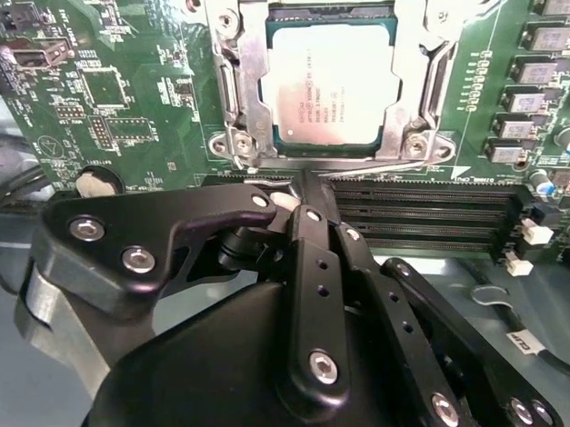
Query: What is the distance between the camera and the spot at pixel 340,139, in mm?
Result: 142 mm.
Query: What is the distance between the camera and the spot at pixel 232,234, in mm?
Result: 105 mm.
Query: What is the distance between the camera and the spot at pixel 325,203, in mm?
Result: 141 mm.
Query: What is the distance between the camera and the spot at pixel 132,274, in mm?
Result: 67 mm.
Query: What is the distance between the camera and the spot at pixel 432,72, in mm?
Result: 124 mm.
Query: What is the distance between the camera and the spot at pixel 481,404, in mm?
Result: 82 mm.
